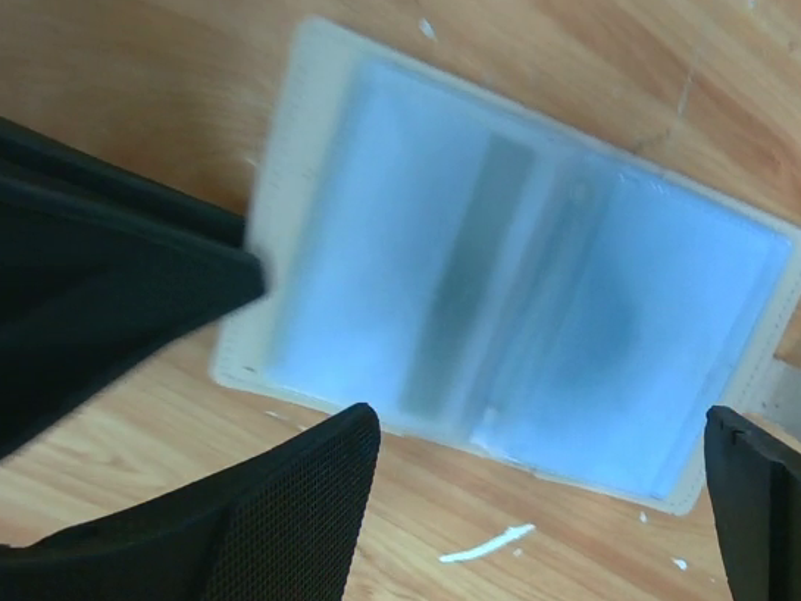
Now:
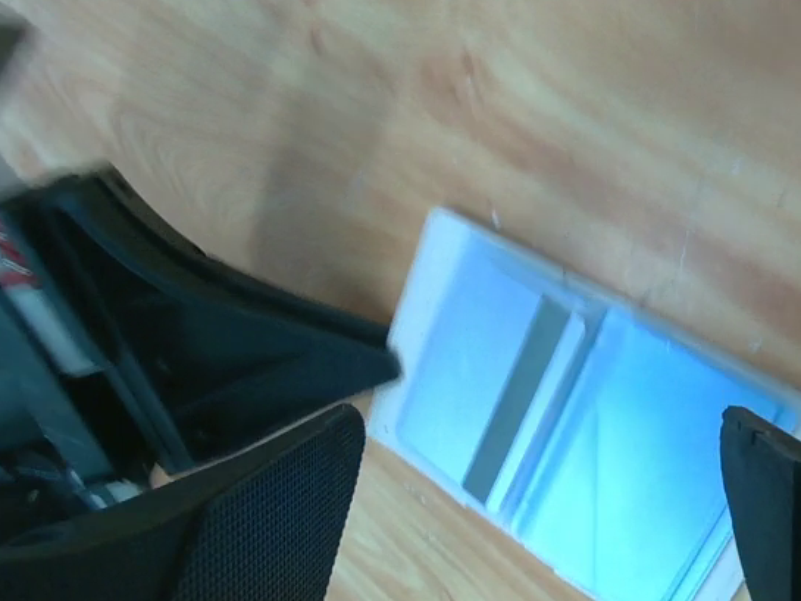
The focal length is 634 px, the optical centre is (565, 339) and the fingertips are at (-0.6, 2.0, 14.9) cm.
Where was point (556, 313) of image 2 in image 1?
[513, 158]
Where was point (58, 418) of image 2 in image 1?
out of view
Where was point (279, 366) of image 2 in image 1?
[78, 289]
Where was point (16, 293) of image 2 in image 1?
out of view
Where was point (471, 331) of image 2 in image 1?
[380, 201]
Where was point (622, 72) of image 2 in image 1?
out of view
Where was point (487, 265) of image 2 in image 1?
[407, 97]
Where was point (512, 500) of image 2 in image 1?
[474, 409]
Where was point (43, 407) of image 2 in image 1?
out of view
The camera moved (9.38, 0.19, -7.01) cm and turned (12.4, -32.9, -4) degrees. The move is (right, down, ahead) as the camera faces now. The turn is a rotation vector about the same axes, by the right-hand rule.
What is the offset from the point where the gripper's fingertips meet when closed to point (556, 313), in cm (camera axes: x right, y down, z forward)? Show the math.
In image 1: (513, 158)
Lens distortion: small
Without the rotation = (513, 158) rotated by (-12.4, 32.9, 4) degrees = (910, 300)
Disparity in x = 910 - 556 = 354 px
Pixels from centre = 910 - 565 = 345 px
Depth = (focal length * move right - pixels from centre * move ahead) / disparity = (634 * 9.38 - 345 * (-7.01)) / 354 = (5946.92 - (-2418.45)) / 354 = 8365.37 / 354 = 23.6 cm
Right of the camera = (x - centre x) * depth / focal length = (556 - 565) * 23.6 / 634 = -0.3 cm
Down from the camera = (y - centre y) * depth / focal length = (313 - 339) * 23.6 / 634 = -1.0 cm
From the fingertips = (right, down, depth) - fingertips = (-0.3, -1.0, 23.6) - (-0.6, 2.0, 14.9) = (0.3, -3.0, 8.7) cm
Between the fingers? no
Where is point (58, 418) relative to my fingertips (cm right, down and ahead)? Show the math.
In image 1: out of view, so can't triangulate
Estimated depth: about 19.2 cm
Right of the camera: about -15.6 cm
Down from the camera: about 2.4 cm
From the fingertips = (right, down, depth) - fingertips = (-15.6, 2.4, 19.2) - (-0.6, 2.0, 14.9) = (-15.0, 0.4, 4.3) cm
Between the fingers? no
